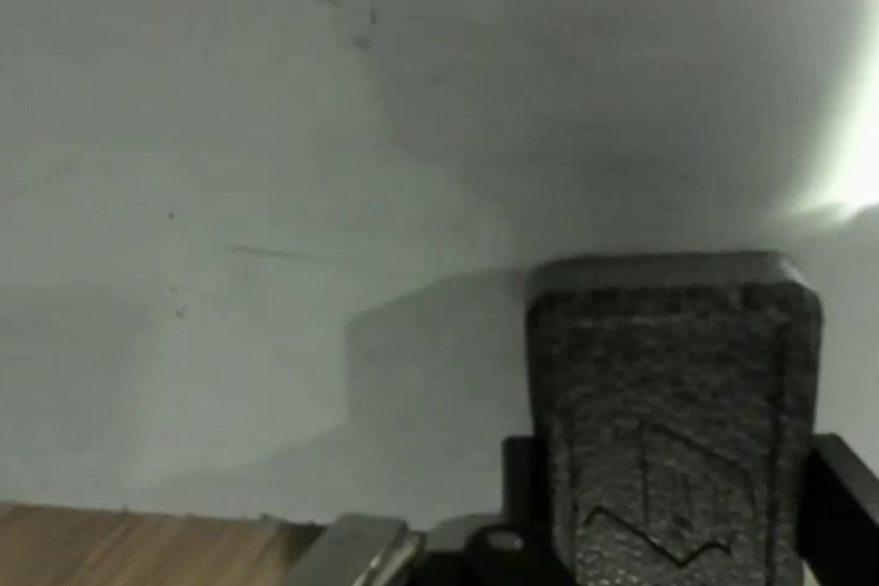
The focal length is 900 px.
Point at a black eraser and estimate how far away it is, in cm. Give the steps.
Location: (675, 351)
Edge pixels: (538, 473), (802, 468)
Span in pixels = sqrt((802 - 538)^2 + (473 - 468)^2) = 264 px
Actual span: about 4.6 cm
Depth = focal length * actual span / span in pixels = 900 * 4.6 / 264 = 15.7 cm
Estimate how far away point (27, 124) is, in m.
0.20
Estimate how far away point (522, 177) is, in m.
0.19
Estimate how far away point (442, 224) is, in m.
0.19
